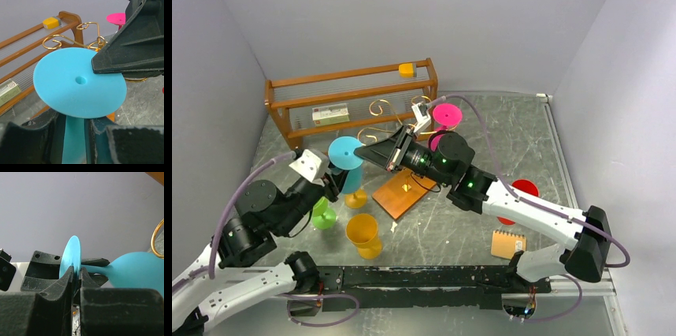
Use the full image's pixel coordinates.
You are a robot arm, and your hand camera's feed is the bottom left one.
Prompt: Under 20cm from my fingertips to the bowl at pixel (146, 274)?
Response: yep

